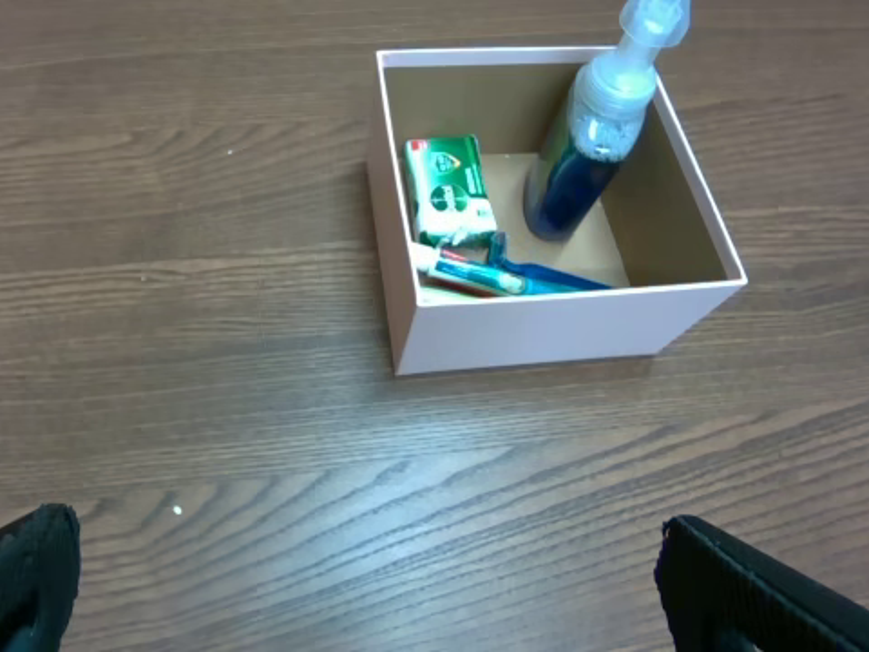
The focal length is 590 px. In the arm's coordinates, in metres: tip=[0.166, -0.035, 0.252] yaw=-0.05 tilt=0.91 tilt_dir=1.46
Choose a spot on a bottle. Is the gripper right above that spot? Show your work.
Bottle: at (596, 129)
Spot straight below the gripper: (332, 591)
Gap right in the picture ≈ 0.147 m
Gap up in the picture ≈ 0.257 m
Picture right, in the arm's axes = (cos(yaw), sin(yaw)) = (cos(-0.05), sin(-0.05)) = (0.999, -0.050)
Picture up, in the arm's axes = (-sin(yaw), cos(yaw)) = (0.050, 0.999)
Move = gap right × picture right + gap up × picture up = 0.147 × (0.999, -0.050) + 0.257 × (0.050, 0.999) = (0.160, 0.249) m
New position = tip + move = (0.166, -0.035) + (0.160, 0.249) = (0.326, 0.214) m
Length of the move = √(0.160² + 0.249²) = 0.296 m
Lined up (within 0.02 m)? 0.296 ≥ 0.02, so no
